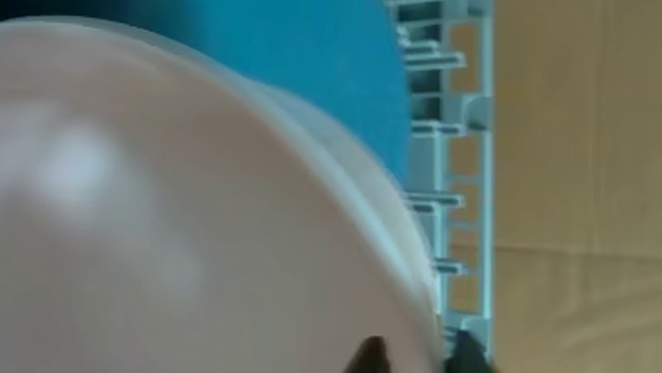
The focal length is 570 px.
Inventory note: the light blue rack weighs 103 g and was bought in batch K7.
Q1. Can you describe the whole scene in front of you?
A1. A pale, shiny, rounded dish fills much of my view, with a smooth blue rounded item behind it. Next to them is a light blue rack with a row of prongs, and beyond that is a plain tan surface.

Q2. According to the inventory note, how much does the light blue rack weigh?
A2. 103 g

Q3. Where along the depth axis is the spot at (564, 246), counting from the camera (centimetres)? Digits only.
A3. 58.3

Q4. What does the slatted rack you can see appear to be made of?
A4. It looks like it is made of molded plastic.

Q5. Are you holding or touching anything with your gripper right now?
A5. My dark fingertips are on either side of the rim of a pale, rounded dish, so I seem to be gripping it.

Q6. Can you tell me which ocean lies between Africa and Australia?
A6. The Indian Ocean lies between Africa and Australia.

